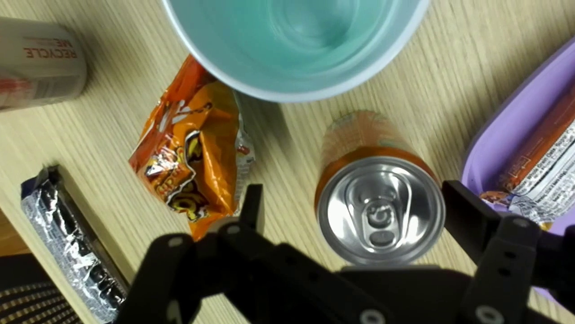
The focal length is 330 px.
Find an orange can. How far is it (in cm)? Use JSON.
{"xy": [380, 230], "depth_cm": 14.2}
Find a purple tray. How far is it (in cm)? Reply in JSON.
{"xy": [506, 131], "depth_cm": 22.0}
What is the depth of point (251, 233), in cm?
11.0
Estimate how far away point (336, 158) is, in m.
0.149
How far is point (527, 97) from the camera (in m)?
0.212
